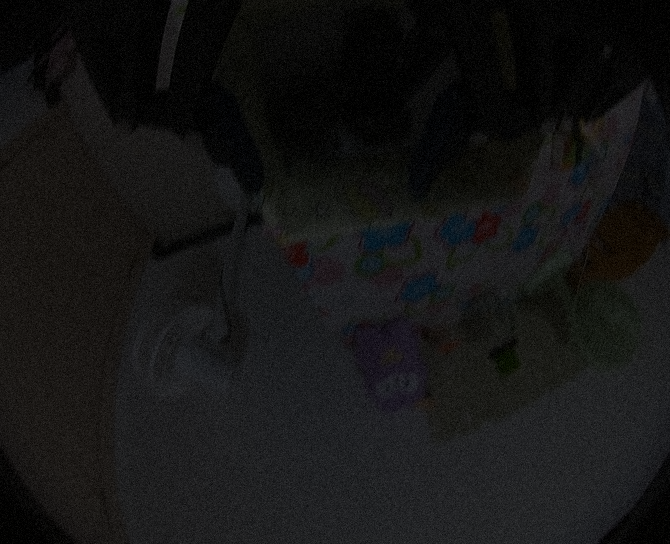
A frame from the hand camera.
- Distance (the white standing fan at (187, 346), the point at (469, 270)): 0.62 m
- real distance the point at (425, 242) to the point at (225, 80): 0.31 m
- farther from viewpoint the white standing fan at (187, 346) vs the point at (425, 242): The white standing fan at (187, 346)
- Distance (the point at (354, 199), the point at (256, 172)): 0.09 m
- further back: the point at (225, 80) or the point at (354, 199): The point at (354, 199)
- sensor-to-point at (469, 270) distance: 0.41 m
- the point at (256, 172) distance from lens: 0.10 m
